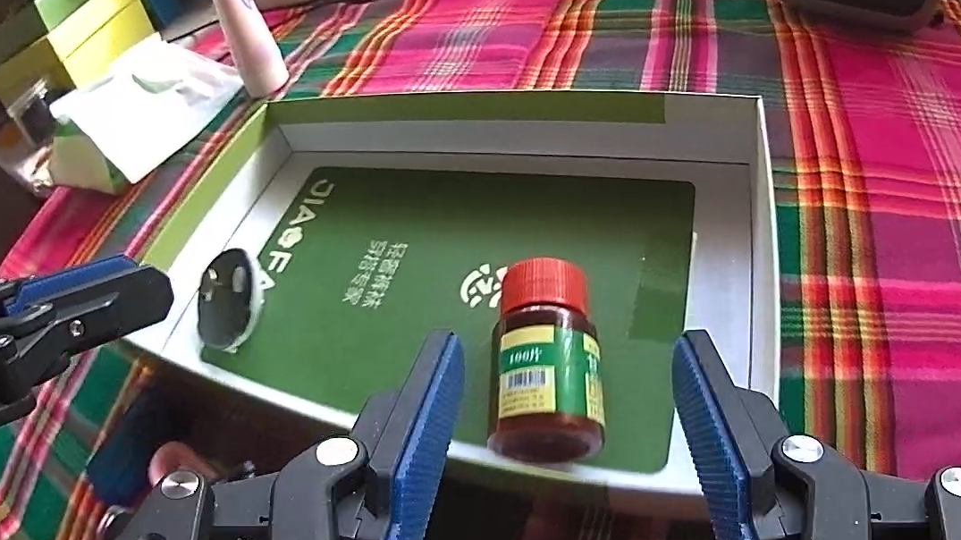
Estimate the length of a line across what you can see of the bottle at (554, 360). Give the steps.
Actual span: about 3.0 cm
Opposite edges: (491, 358), (600, 363)
Span in the image = sqrt((600 - 491)^2 + (363 - 358)^2) = 109 px
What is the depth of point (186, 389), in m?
0.172
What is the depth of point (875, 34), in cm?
29.3
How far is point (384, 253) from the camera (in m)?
0.216
